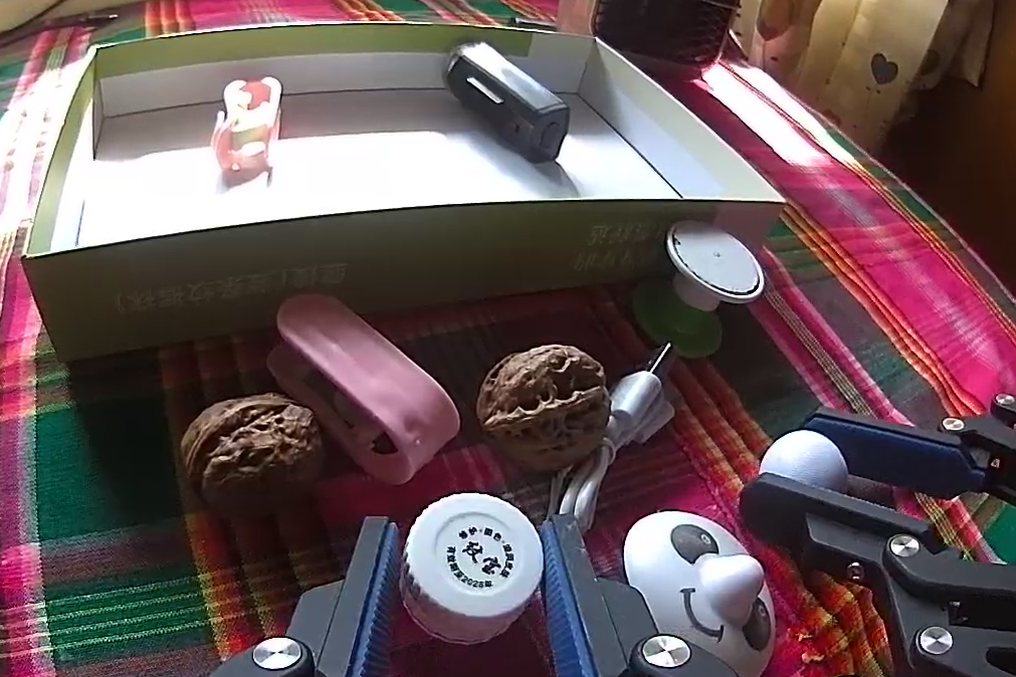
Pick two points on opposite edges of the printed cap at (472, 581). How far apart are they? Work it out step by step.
True span: about 3.0 cm
Endpoints: (472, 493), (472, 644)
Apparent span = 644 - 493 = 151 px
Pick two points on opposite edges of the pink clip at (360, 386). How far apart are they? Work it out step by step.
True span: about 4.9 cm
Endpoints: (280, 306), (432, 458)
Apparent span = sqrt((432 - 280)^2 + (458 - 306)^2) = 215 px
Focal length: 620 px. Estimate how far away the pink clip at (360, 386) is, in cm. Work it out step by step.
Depth = focal length * true span / apparent span = 620 * 4.9 / 215 = 14.1 cm
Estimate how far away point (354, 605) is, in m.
0.090
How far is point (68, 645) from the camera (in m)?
0.100
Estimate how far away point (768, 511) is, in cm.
14.3
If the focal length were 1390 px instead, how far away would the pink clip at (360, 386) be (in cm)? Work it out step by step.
Depth = focal length * true span / apparent span = 1390 * 4.9 / 215 = 31.7 cm
